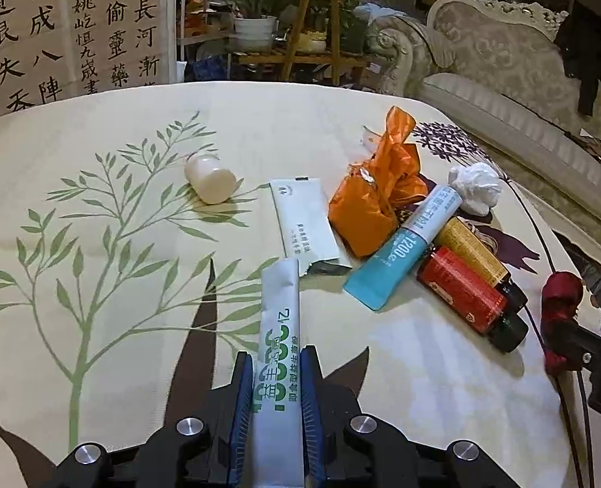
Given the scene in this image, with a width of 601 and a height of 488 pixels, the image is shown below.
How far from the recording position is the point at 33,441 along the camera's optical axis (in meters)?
0.088

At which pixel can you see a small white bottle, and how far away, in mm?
(211, 176), 199 mm

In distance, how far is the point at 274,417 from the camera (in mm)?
103

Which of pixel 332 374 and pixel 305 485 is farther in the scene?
pixel 332 374

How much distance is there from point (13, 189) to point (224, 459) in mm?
277

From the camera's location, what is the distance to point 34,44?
0.518 metres

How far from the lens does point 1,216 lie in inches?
6.99

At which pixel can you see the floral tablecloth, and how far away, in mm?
[52, 349], 120 mm

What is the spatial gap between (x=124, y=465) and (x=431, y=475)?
7.3cm

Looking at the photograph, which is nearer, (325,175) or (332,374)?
(332,374)

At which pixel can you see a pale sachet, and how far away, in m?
(304, 222), 0.194 m

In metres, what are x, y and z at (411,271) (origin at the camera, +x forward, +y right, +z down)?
(0.189, 0.065, 0.015)

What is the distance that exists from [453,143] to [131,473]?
399mm

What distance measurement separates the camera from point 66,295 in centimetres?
14.3

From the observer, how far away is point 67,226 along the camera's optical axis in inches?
7.02

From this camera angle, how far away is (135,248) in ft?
0.569

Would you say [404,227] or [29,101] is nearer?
[404,227]

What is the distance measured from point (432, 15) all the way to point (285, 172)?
7.666 ft

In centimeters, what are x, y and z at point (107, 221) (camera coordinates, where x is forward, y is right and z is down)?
(18.6, -11.9, -1.6)

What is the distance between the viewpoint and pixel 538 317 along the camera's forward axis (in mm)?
178
